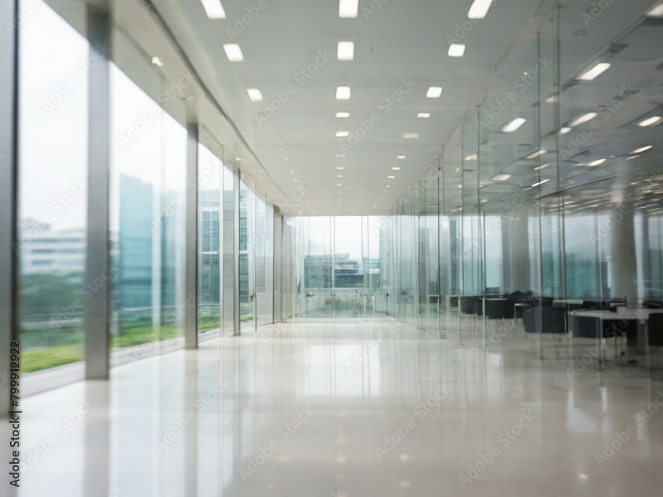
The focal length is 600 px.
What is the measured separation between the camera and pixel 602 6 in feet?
22.2

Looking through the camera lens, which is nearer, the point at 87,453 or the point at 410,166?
the point at 87,453

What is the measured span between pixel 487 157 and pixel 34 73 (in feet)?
26.2

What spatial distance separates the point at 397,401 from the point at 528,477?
104 inches

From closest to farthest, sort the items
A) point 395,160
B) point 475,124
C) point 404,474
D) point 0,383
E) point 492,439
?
point 404,474 → point 492,439 → point 0,383 → point 475,124 → point 395,160

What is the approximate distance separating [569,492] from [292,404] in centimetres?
330

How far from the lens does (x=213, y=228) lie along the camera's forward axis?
14.6 metres

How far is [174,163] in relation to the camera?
1178 centimetres

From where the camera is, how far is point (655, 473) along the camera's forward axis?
3.93m

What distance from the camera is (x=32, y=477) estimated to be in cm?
388

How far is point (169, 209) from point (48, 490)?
8.54 metres

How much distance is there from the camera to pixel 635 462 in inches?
165

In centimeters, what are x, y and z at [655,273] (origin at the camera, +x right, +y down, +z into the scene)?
(483, 37, 900)

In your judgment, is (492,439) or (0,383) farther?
(0,383)

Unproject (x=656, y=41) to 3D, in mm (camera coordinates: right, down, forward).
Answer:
(3752, -2390, 6969)

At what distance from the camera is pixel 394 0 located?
6.66 m

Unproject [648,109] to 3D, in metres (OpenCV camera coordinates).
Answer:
(4.30, -1.90, 8.20)

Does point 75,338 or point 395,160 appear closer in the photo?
point 75,338

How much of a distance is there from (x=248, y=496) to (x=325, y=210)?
20840 mm

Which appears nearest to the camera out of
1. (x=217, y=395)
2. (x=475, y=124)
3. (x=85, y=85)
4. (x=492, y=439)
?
(x=492, y=439)

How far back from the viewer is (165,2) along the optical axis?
6.77m

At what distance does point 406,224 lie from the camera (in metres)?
20.6

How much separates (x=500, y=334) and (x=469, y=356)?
2.98ft
